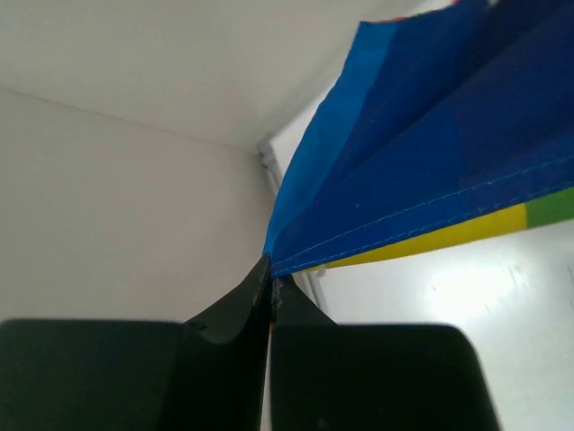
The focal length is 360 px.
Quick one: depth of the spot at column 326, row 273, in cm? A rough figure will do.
about 58 centimeters
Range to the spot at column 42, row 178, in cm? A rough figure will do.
about 42 centimeters
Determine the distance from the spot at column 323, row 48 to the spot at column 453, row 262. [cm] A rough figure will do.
about 37 centimeters
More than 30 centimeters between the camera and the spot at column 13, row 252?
yes
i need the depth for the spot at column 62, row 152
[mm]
about 447 millimeters
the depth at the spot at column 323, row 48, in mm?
about 539 millimeters
